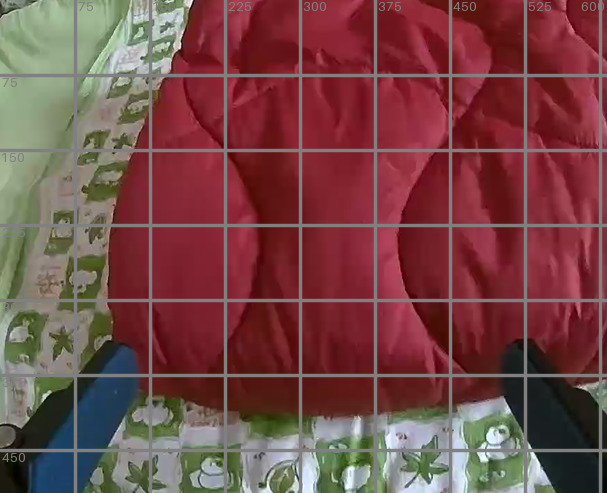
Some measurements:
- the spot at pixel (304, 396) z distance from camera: 17.8 centimeters.
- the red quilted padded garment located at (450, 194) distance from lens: 17.3 centimeters.
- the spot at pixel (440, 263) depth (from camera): 16.2 centimeters.
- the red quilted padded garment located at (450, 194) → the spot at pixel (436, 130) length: 3.7 centimeters.
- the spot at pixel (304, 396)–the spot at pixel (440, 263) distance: 8.0 centimeters.
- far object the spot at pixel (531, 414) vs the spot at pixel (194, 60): The spot at pixel (194, 60).
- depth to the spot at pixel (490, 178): 17.1 centimeters.
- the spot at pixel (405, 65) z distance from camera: 21.1 centimeters.
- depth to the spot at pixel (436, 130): 19.0 centimeters.
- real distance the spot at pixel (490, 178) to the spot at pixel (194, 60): 20.4 centimeters.
